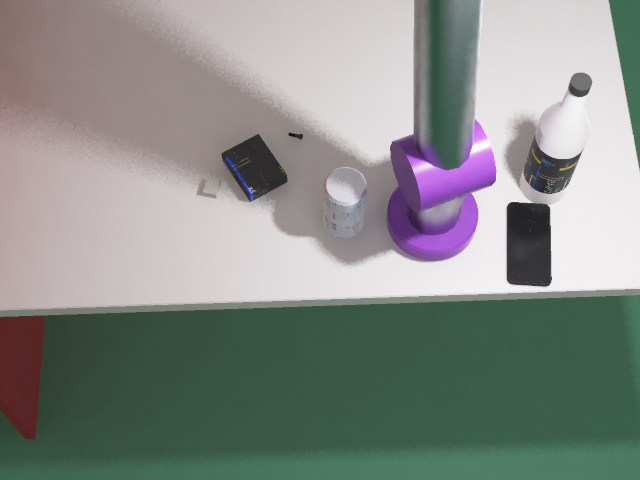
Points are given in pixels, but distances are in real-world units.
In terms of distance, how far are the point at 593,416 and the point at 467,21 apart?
1261 millimetres

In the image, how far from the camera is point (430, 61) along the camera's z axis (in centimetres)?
141.3

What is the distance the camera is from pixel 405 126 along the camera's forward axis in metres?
1.881

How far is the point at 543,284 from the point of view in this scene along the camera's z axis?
1748 millimetres

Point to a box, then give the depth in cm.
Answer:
[254, 167], 181.8 cm

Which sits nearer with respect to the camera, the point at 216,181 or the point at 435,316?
the point at 216,181

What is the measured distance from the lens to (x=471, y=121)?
1525mm

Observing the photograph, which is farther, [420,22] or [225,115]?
[225,115]

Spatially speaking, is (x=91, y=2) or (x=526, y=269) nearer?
(x=526, y=269)

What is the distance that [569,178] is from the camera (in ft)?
5.763

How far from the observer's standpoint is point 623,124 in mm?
1882

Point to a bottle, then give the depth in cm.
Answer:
(557, 144), 164.9 cm

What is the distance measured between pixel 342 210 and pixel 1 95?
25.32 inches

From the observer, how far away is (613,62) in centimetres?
193.6

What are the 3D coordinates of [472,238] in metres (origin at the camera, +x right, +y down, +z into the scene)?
(0.242, -0.002, 1.783)

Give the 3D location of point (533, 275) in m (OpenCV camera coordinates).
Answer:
(0.333, 0.055, 1.754)

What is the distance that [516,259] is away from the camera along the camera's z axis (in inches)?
69.51

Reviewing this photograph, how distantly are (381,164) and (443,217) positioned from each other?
0.631 feet

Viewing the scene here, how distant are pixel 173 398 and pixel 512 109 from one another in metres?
0.977
